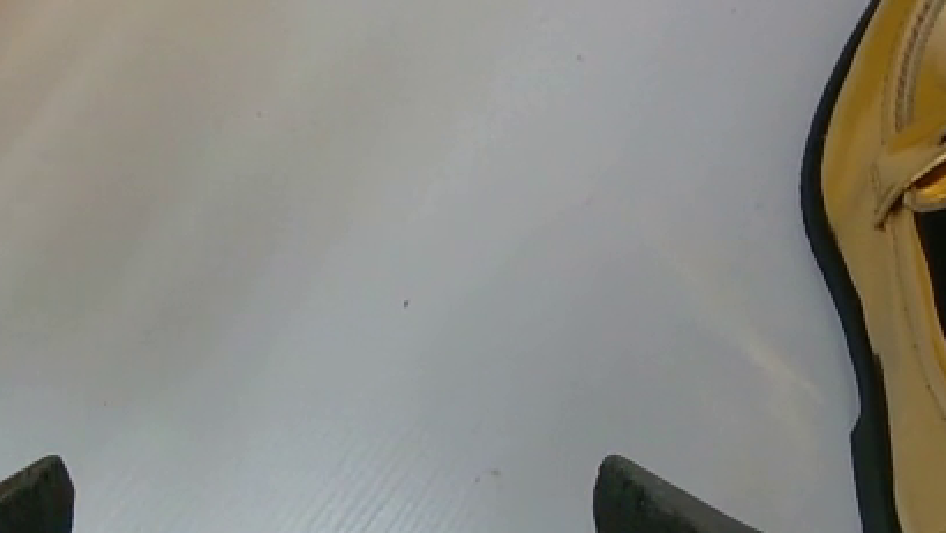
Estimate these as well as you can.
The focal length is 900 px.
Q1. left or right of the jaws: the gold loafer
A1. Right

Q2. How far into the scene is the gold loafer, counting from the camera? Roughly is fine.
A2. Approximately 11 inches

